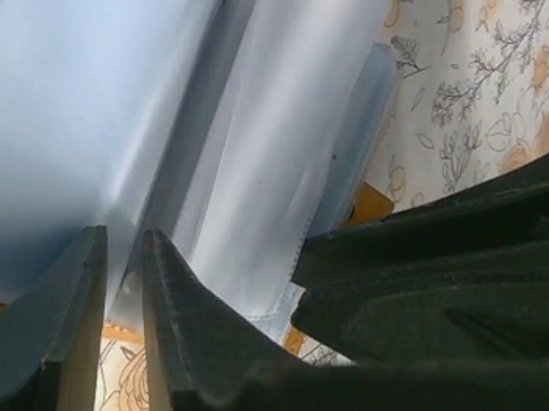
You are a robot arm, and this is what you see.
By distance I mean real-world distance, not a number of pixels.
Straight-line distance, the spot at 498,14 to the spot at 208,153?
Roughly 18.2 cm in a straight line.
Give the depth of the spot at 274,246 relative to the camera.
18.2 cm, roughly.
How far off is the spot at 160,50 from whoever took this picture?
Roughly 14.6 cm from the viewpoint.
